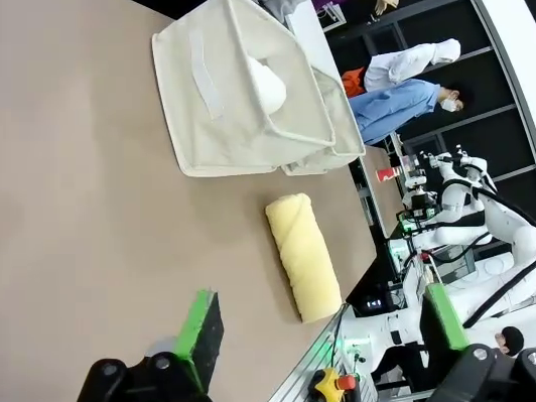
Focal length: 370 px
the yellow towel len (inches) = 8.3
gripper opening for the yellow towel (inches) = 3.1
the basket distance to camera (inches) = 16.4
